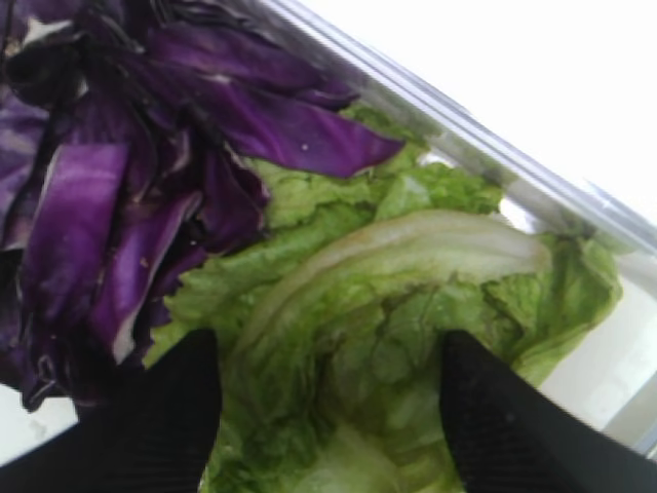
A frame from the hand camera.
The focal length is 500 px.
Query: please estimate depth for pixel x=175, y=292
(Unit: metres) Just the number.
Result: 0.136
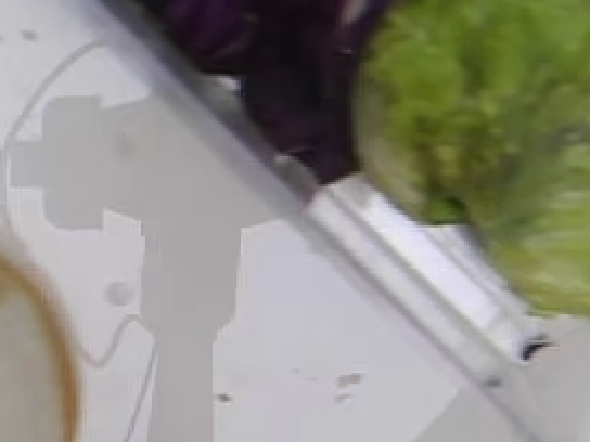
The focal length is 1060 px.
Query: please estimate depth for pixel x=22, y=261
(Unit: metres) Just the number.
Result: 0.248
